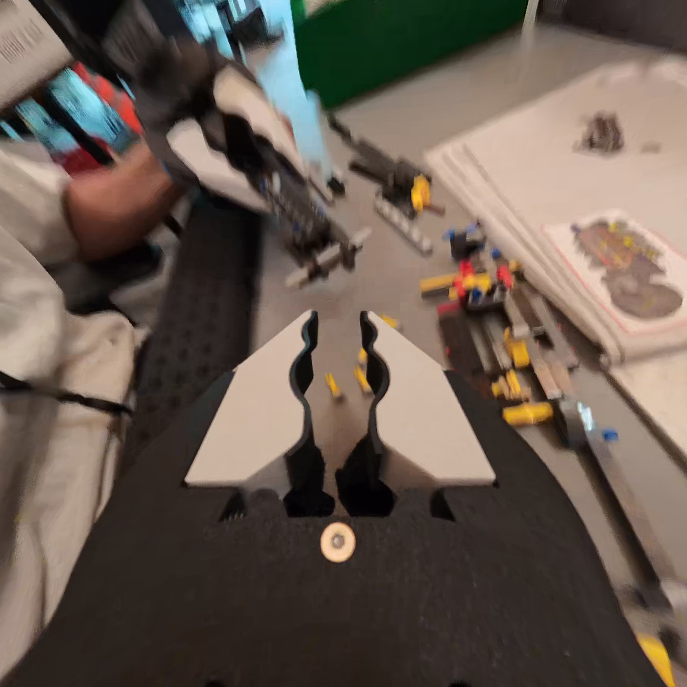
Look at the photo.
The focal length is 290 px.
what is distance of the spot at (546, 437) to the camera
158 mm
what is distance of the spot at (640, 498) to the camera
136 mm
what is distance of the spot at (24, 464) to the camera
244 mm
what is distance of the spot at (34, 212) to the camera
341 mm
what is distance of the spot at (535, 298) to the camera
189 mm
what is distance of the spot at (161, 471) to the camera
65 mm
